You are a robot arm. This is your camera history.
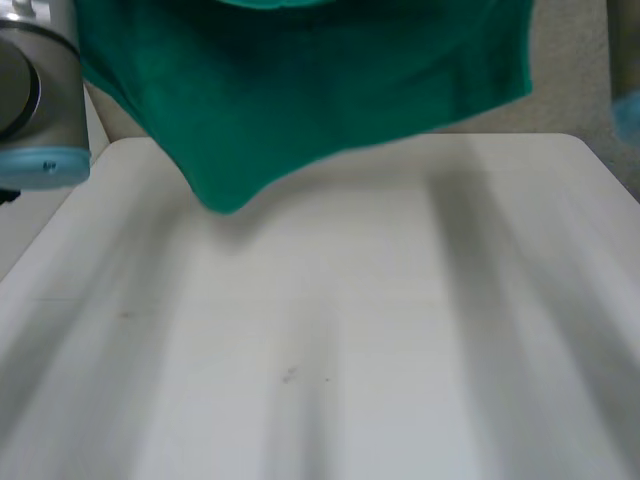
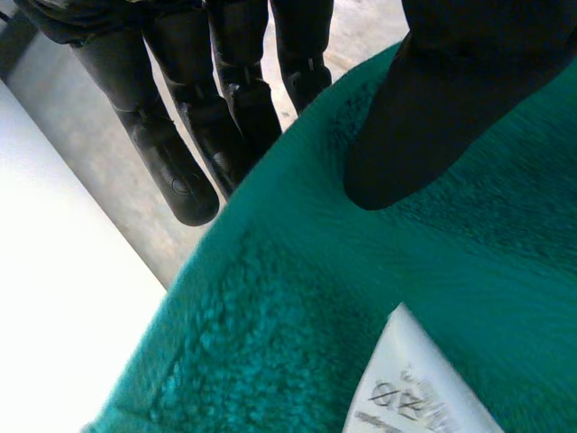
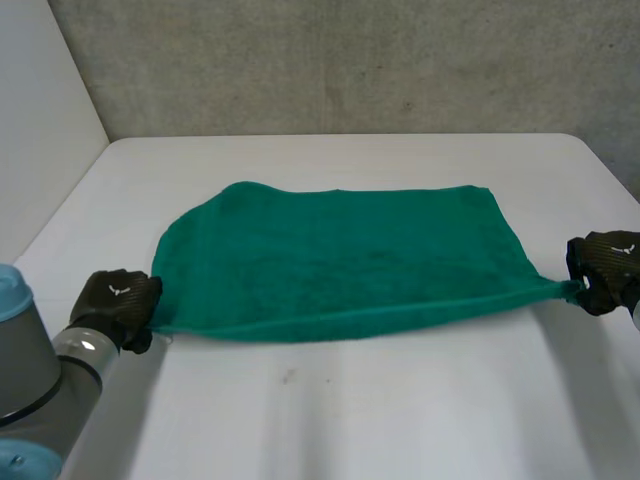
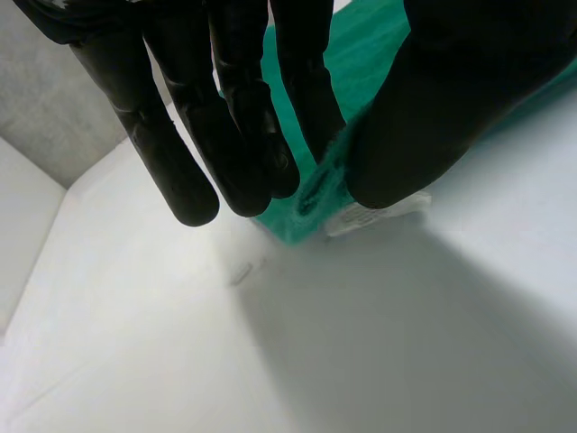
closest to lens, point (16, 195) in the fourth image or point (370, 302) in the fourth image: Point (370, 302) in the fourth image.
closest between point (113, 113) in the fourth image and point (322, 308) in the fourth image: Point (322, 308) in the fourth image.
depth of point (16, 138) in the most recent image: 616 millimetres.
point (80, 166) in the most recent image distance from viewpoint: 671 millimetres.
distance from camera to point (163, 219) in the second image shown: 763 millimetres.
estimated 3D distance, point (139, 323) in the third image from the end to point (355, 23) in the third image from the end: 705 millimetres.
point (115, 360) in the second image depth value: 602 millimetres.
